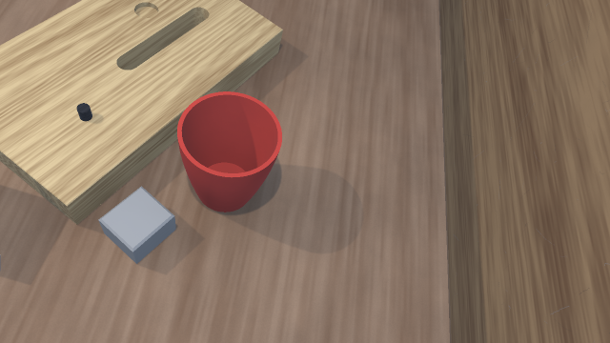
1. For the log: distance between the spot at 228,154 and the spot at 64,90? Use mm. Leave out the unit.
113
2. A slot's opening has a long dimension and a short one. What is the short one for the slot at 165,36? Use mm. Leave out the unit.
15
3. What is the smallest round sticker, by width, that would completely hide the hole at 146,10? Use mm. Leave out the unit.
17
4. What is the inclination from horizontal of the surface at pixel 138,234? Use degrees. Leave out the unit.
1
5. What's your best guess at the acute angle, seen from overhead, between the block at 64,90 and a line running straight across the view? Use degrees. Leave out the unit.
55
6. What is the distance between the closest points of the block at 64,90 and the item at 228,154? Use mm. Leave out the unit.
25
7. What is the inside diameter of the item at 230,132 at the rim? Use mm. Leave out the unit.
54
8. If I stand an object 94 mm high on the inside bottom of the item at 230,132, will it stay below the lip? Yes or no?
no
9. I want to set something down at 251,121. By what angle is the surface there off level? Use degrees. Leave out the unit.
83
